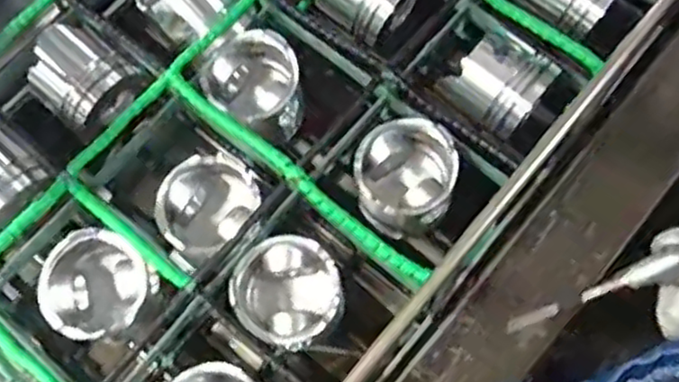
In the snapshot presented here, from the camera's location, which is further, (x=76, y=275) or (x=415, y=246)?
(x=415, y=246)

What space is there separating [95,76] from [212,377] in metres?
0.31

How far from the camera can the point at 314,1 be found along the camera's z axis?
0.70 m

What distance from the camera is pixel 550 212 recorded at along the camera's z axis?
674mm

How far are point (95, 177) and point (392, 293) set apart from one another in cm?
30.3

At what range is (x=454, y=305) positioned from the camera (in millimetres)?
642

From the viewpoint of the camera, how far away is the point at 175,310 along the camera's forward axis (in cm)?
67.9

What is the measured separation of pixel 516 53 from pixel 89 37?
41.7 centimetres

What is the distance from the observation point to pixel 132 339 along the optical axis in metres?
0.66

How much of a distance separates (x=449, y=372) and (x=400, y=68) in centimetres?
31.4

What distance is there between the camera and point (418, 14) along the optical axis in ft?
2.37

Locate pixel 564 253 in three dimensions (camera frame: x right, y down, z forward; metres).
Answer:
(0.210, 0.058, 0.650)

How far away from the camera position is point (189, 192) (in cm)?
65.2

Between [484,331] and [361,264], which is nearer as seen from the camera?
[484,331]

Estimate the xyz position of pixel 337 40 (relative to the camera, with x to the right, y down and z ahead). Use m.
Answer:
(-0.002, -0.146, 0.675)

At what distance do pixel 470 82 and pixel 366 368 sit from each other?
0.956 ft

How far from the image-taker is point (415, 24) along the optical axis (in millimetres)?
726

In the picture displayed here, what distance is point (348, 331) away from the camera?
2.207 feet

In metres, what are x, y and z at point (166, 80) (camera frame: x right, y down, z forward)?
(-0.161, -0.102, 0.646)

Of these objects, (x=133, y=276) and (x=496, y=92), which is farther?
(x=496, y=92)

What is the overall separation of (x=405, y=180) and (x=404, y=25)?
16.6 cm
